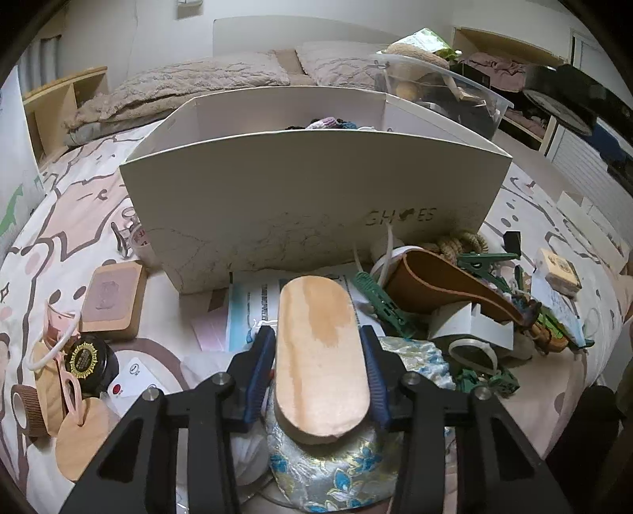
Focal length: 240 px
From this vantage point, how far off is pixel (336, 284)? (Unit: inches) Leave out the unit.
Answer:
5.2
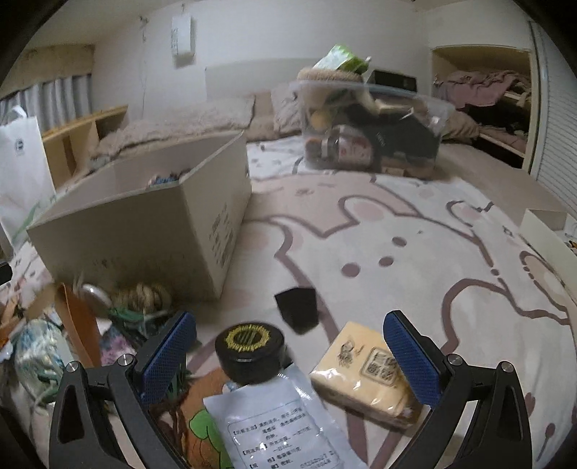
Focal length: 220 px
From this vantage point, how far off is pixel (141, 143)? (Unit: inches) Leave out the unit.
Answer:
27.7
